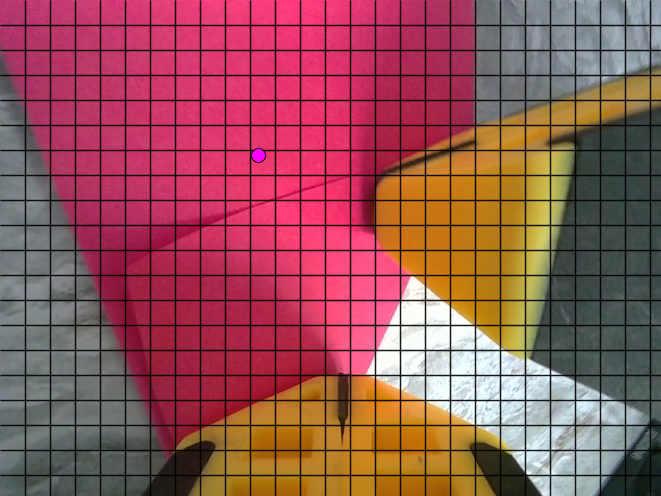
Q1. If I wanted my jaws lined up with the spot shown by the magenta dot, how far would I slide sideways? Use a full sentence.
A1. The sideways correction needed to align the end effector with the spot shown by the magenta dot is 1.5 centimeters left.

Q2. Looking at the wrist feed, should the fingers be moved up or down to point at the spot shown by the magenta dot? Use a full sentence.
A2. To be aimed dead at the spot shown by the magenta dot, I should move in my camera view up.

